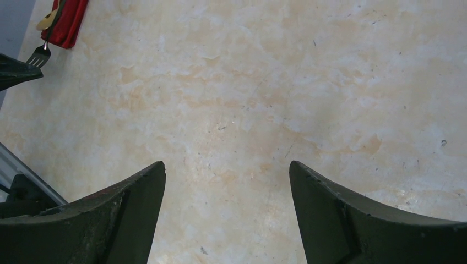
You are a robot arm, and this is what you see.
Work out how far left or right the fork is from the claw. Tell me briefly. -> 32.9 centimeters left, roughly.
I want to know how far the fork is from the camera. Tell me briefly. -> Roughly 40.5 centimeters.
